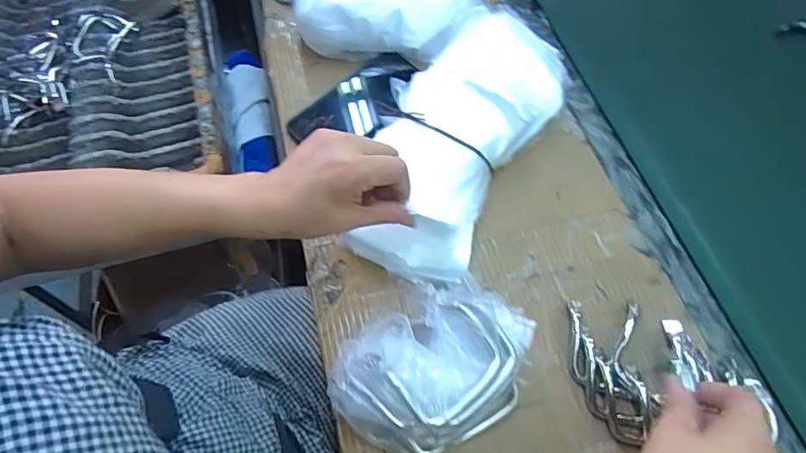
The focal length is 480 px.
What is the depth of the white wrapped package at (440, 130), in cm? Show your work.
Endpoints: (525, 25), (383, 268)
True span ≈ 29.0 cm
Span in pixels = √((525 - 383)² + (268 - 25)²) = 281 px
Depth = focal length × true span / span in pixels = 480 × 29.0 / 281 = 49.5 cm
